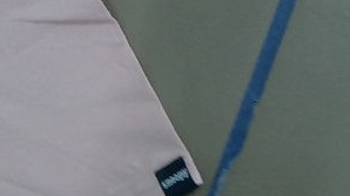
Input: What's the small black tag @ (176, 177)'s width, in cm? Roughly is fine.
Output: Roughly 2 centimetres.
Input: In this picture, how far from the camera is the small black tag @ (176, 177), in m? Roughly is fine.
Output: That's 0.32 metres.
